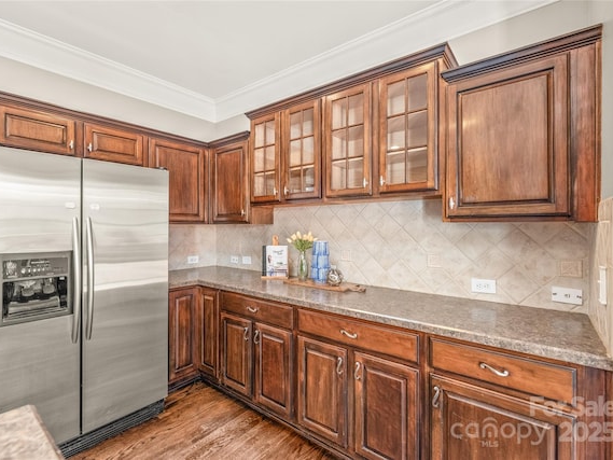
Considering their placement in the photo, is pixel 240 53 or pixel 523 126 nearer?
pixel 523 126

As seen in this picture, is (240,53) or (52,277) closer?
(52,277)

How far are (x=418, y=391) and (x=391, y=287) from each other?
891 millimetres

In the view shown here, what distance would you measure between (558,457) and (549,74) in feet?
5.41

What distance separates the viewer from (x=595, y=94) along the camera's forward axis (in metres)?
1.44

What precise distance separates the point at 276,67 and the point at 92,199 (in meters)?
1.93

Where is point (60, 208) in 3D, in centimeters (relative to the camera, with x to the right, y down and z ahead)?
(-151, -13, 191)

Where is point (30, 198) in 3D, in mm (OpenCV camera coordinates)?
(-1602, -181, 1801)

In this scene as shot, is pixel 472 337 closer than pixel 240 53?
Yes

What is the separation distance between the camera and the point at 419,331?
163cm

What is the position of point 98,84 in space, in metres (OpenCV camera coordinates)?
(-1.84, -1.29, 2.77)

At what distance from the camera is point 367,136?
6.98ft

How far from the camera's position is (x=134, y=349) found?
2.25 metres

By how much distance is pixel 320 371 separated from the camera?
201 centimetres

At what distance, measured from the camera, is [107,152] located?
2.52 m

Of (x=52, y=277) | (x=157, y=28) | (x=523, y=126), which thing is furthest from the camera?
(x=157, y=28)

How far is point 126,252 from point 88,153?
0.88 meters

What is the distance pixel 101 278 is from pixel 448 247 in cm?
232

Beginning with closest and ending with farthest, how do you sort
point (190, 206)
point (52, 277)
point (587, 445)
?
point (587, 445)
point (52, 277)
point (190, 206)

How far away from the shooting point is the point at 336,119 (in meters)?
2.29

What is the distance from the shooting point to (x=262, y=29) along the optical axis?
2.36 m

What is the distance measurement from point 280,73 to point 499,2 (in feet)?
5.80

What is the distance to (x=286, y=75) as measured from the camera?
3042 millimetres
